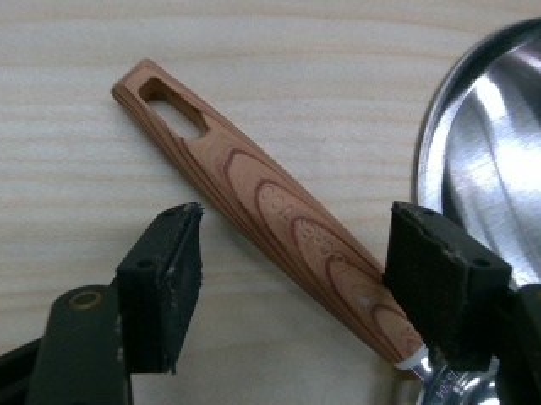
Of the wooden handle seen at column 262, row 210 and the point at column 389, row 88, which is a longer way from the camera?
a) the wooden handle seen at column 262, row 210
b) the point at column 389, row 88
b
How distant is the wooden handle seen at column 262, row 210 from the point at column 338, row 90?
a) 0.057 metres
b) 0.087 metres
a
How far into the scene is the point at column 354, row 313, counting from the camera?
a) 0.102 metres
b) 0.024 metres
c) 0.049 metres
a
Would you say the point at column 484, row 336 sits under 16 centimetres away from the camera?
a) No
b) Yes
b
